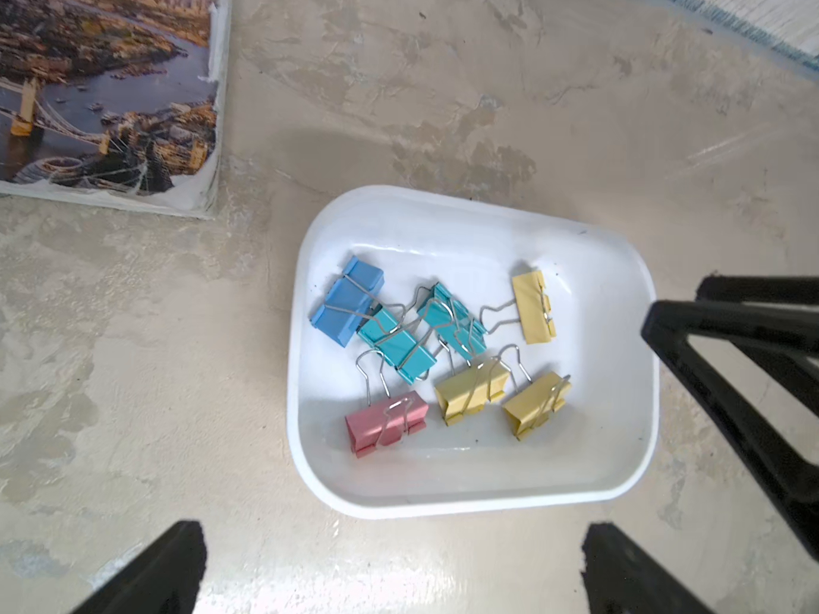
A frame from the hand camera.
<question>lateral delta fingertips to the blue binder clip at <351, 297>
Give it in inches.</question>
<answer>From here, 1.2in left.</answer>
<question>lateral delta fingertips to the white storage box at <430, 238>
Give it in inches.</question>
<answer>From here, 0.9in right.</answer>
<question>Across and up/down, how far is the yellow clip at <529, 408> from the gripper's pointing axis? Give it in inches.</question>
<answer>Go 3.8in right and 3.9in down.</answer>
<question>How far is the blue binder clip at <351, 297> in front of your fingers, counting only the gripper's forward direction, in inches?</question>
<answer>6.6in along the approach axis.</answer>
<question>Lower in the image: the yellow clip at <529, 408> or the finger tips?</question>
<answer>In the image, the finger tips appear lower than the yellow clip at <529, 408>.</answer>
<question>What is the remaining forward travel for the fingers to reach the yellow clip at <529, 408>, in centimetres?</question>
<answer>16.7cm from the fingertips.</answer>
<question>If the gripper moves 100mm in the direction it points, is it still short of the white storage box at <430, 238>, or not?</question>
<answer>yes</answer>
